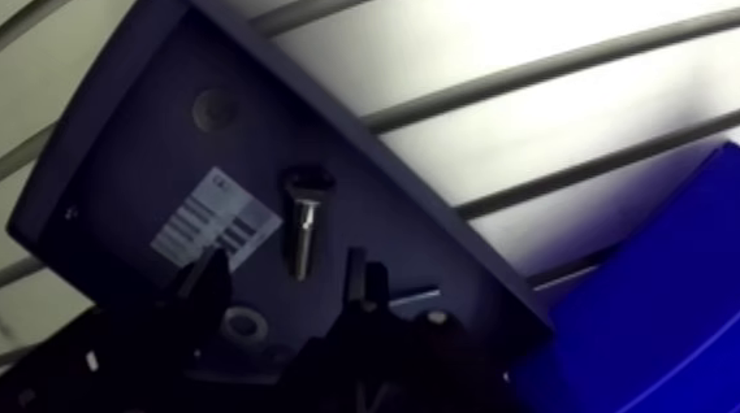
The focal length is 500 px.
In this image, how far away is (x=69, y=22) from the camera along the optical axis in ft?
0.521

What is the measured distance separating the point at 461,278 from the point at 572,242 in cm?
5.6

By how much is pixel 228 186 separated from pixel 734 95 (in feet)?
0.756

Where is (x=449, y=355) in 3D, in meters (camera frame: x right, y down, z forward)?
(0.019, 0.035, 0.112)

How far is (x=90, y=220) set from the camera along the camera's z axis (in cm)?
19.2

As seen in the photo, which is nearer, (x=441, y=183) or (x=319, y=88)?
(x=319, y=88)

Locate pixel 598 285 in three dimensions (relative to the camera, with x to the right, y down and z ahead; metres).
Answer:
(0.109, 0.037, 0.218)

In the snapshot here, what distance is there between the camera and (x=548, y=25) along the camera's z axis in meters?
0.170

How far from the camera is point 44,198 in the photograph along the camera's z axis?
0.161 metres

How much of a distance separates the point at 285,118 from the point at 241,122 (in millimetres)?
17

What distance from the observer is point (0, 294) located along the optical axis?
219 millimetres

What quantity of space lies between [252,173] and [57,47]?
9.8 cm

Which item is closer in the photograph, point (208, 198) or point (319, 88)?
point (319, 88)

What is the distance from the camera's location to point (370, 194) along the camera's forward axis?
0.195 m

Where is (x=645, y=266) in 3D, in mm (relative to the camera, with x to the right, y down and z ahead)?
(124, 27, 199)

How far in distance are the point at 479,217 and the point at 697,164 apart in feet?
0.373

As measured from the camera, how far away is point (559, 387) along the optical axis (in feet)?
0.652

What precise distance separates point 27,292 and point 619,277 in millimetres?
300

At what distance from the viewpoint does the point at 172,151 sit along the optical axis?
0.181m

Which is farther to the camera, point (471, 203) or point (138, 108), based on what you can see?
point (471, 203)

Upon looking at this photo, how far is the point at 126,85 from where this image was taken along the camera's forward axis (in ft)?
0.476
